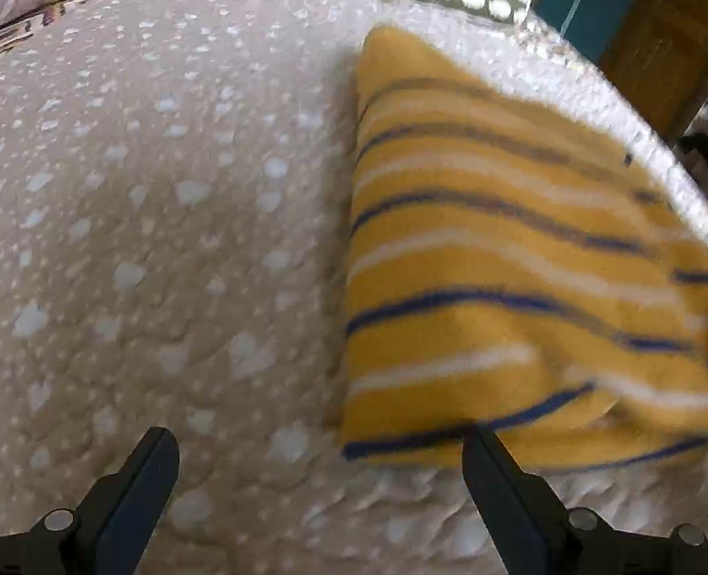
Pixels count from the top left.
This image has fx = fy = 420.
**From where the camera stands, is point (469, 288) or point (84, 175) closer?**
point (469, 288)

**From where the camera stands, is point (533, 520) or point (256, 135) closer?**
point (533, 520)

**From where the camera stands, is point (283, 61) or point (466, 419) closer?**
point (466, 419)

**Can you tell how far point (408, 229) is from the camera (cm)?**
14.3

